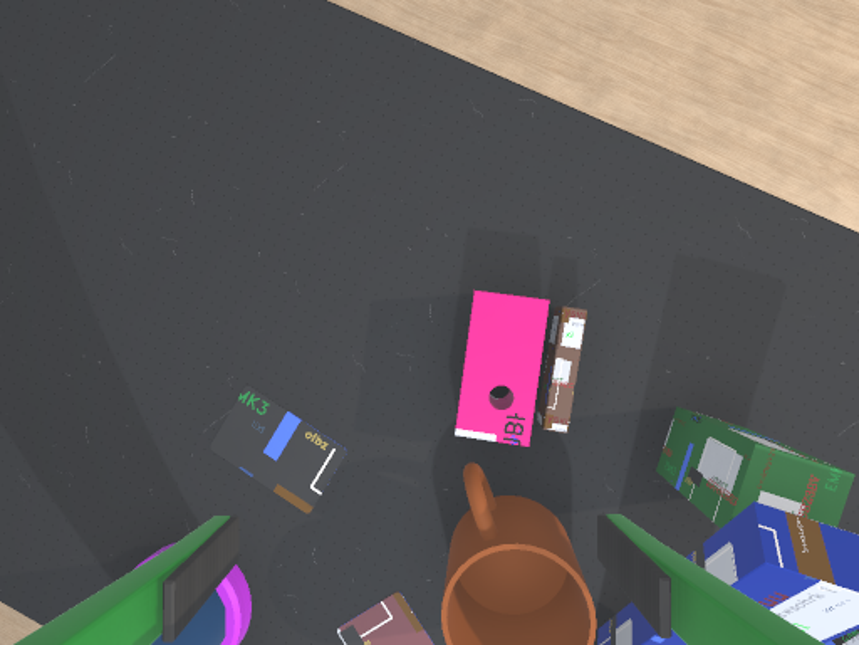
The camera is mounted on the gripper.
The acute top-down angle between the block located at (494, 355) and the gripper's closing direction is 82 deg.
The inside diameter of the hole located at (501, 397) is 1.5 centimeters.
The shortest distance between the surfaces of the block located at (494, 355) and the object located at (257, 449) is 8.1 centimeters.
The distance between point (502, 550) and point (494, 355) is 10.7 centimeters.
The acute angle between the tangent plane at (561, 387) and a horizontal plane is 1 deg.
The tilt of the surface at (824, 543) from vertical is 42 deg.
